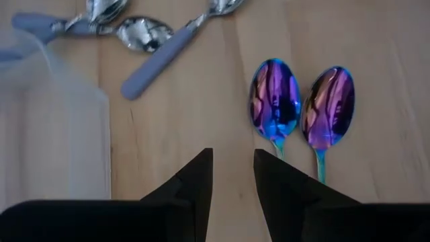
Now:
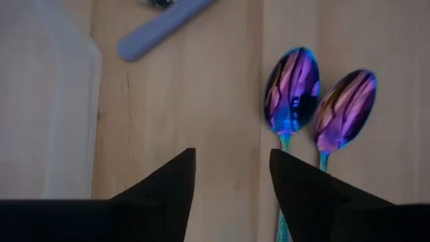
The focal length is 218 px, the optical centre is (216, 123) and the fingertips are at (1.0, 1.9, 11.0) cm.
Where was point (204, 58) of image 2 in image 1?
[193, 85]
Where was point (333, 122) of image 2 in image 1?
[318, 120]
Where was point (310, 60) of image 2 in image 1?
[280, 67]
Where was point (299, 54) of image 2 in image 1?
[269, 64]
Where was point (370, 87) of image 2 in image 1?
[343, 81]
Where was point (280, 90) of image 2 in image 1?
[260, 99]
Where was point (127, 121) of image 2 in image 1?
[135, 149]
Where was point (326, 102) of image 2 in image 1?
[307, 103]
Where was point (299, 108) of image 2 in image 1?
[282, 112]
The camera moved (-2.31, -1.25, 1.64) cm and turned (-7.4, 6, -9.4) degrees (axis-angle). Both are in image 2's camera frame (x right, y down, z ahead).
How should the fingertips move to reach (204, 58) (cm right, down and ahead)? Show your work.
Match in image 1: (193, 85)
Lens distortion: small
Corrected for the turn = (193, 85) rotated by (7.4, -6, 9.4) degrees = (178, 49)
Shift in x = 178 - 204 = -26 px
Pixels from centre = 178 - 216 = -38 px
Depth = (focal length × move right - pixels from centre × move ahead) / shift = (218 × (-2.31) - (-38) × 1.64) / (-26) = (-503.58 - (-62.32)) / (-26) = -441.26 / (-26) = 17.0 cm
Right of the camera = (x - centre x) × depth / focal length = (204 - 216) × 17.0 / 218 = -0.9 cm
Down from the camera = (y - centre y) × depth / focal length = (58 - 123) × 17.0 / 218 = -5.1 cm
From the fingertips = (right, down, depth) - fingertips = (-0.9, -5.1, 17.0) - (1.0, 1.9, 11.0) = (-1.9, -7.0, 6.0) cm
If I closed now, would that point be between the fingertips? no
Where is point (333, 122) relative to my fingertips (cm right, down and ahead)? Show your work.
Match in image 1: (318, 120)
Lens distortion: small
Corrected for the turn = (318, 120) rotated by (7.4, -6, 9.4) degrees = (293, 107)
Shift in x = 293 - 333 = -40 px
Pixels from centre = 293 - 216 = 77 px
Depth = (focal length × move right - pixels from centre × move ahead) / shift = (218 × (-2.31) - 77 × 1.64) / (-40) = (-503.58 - 126.28) / (-40) = -629.86 / (-40) = 15.7 cm
Right of the camera = (x - centre x) × depth / focal length = (333 - 216) × 15.7 / 218 = 8.4 cm
Down from the camera = (y - centre y) × depth / focal length = (122 - 123) × 15.7 / 218 = -0.1 cm
From the fingertips = (right, down, depth) - fingertips = (8.4, -0.1, 15.7) - (1.0, 1.9, 11.0) = (7.4, -2.0, 4.7) cm
If I closed now, would that point be between the fingertips? no
